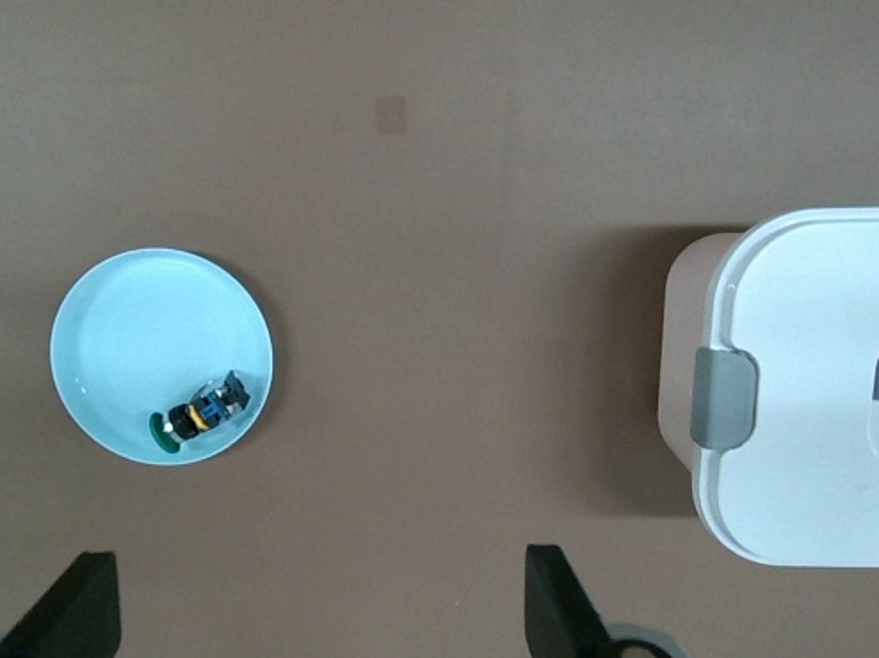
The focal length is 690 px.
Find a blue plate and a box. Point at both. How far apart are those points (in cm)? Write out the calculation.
Blue plate: pixel (125, 338), depth ≈ 57.5 cm
Box: pixel (844, 401), depth ≈ 43.7 cm
Offset in the image plane ≈ 50.8 cm
Depth offset = 57.5 - 43.7 = 13.8 cm
Distance = √(offset in the image plane² + depth offset²) = √(50.8² + 13.8²) = 52.6 cm
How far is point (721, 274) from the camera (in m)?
0.427
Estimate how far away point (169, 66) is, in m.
0.545
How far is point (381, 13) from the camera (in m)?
0.539
